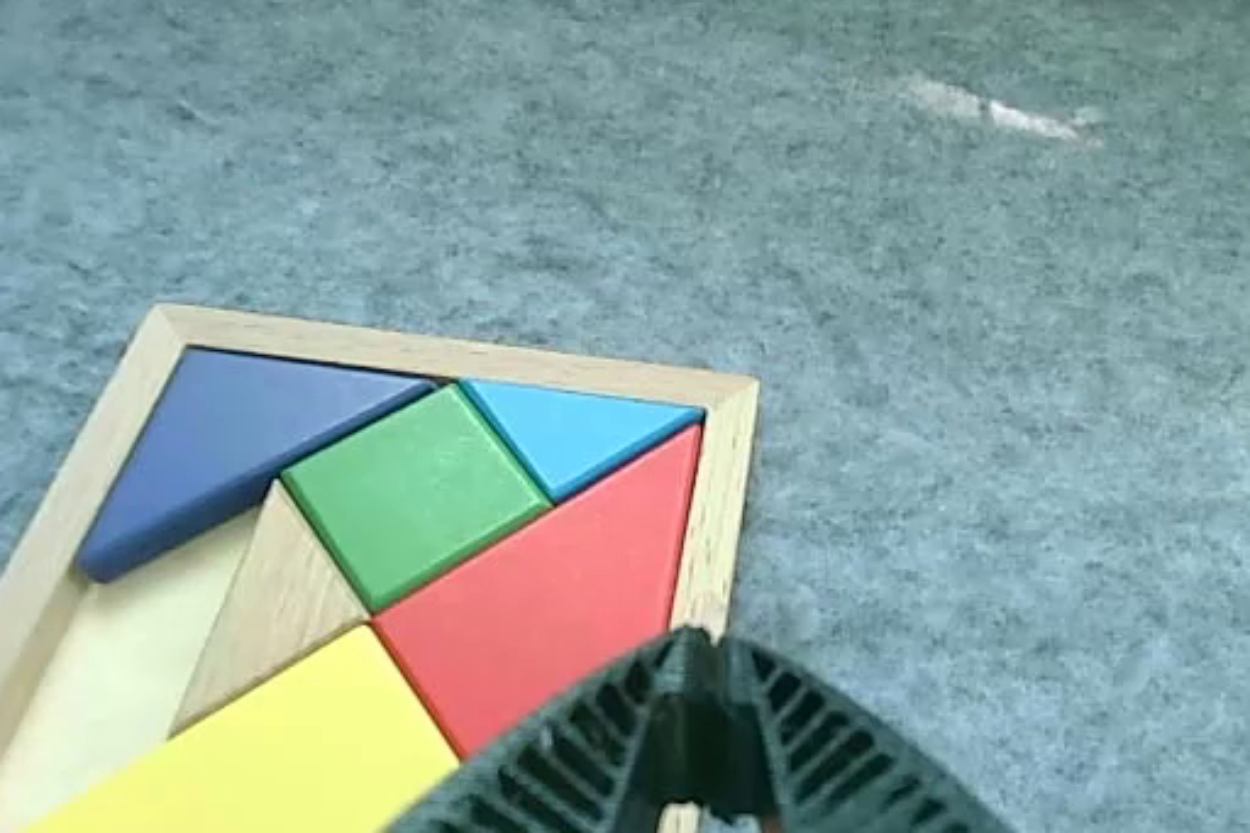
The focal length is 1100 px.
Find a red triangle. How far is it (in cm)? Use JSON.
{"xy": [570, 592], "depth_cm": 18.7}
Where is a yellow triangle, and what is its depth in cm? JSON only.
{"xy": [223, 829], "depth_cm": 16.1}
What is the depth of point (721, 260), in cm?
24.5
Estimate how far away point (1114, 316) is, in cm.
24.3
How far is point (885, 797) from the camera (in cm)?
9.3
